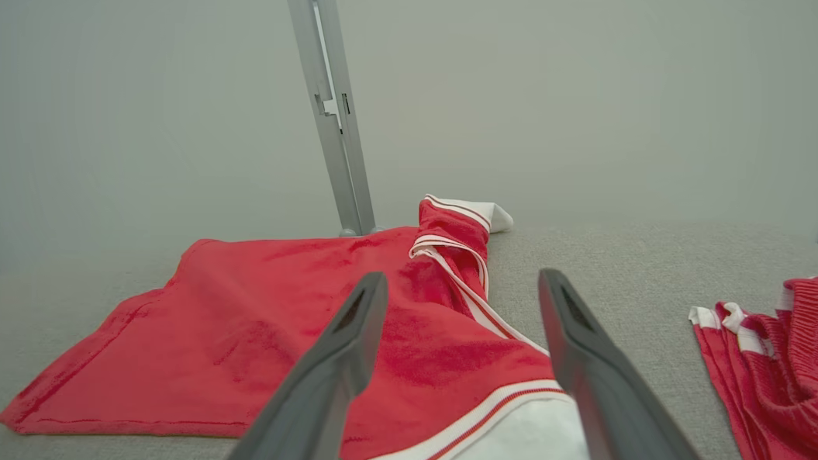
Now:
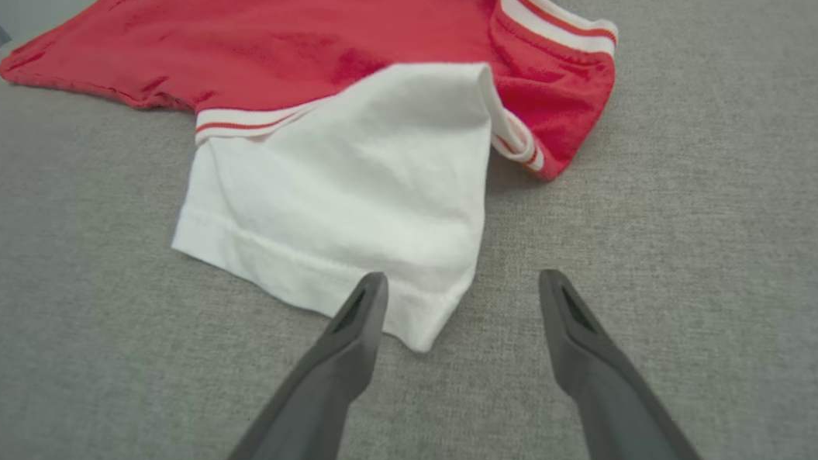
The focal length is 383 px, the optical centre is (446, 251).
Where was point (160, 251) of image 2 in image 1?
out of view
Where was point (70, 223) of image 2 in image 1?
out of view
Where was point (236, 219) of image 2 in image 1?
out of view
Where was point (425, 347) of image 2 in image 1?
out of view
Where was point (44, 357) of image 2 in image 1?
out of view
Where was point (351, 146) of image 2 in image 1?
out of view
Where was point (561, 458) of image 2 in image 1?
out of view
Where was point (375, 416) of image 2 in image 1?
out of view
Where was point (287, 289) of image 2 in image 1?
out of view
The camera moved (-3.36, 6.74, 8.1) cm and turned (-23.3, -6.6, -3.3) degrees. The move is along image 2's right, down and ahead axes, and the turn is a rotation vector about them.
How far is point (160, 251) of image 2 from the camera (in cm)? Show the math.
Match in image 1: out of view, so can't triangulate
Depth by eye ≈ 15.1 cm
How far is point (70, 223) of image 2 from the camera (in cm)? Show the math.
Match in image 1: out of view, so can't triangulate
Depth by eye ≈ 16.8 cm
